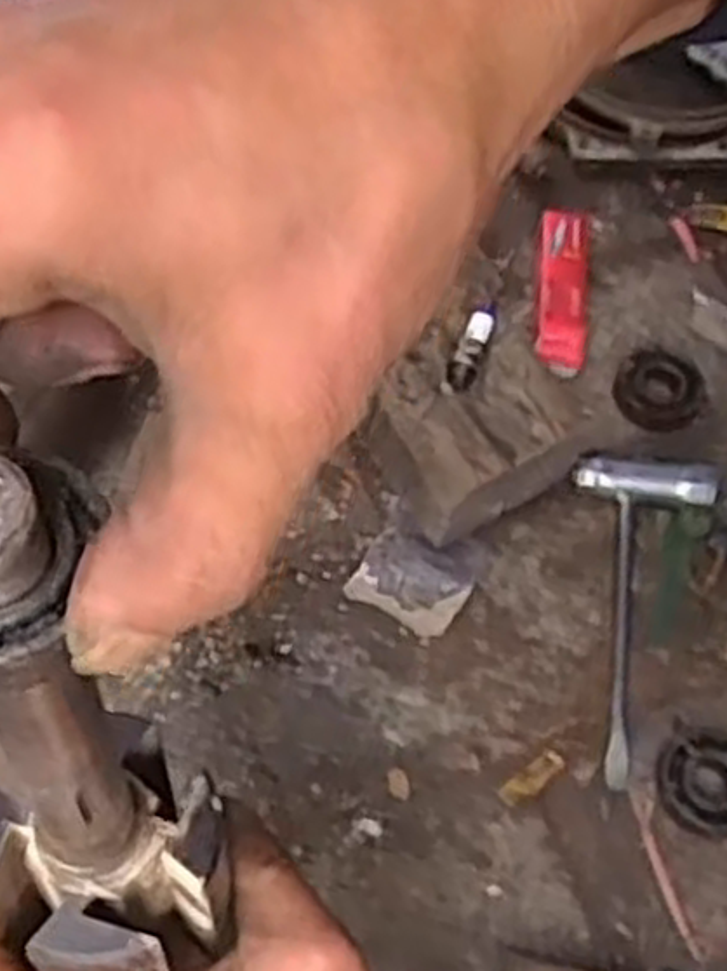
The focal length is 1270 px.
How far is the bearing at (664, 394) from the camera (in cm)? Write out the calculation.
Edge pixels: (611, 390), (705, 390)
True span ≈ 5.1 cm
Span in the image = 705 - 611 = 94 px
Depth = focal length · true span / span in the image = 1270 · 5.1 / 94 = 68.9 cm
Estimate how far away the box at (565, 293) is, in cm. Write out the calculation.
Edge pixels: (566, 211), (559, 376)
True span ≈ 9.2 cm
Span in the image = √((566 - 559)² + (376 - 211)²) = 165 px
Depth = focal length · true span / span in the image = 1270 · 9.2 / 165 = 70.8 cm
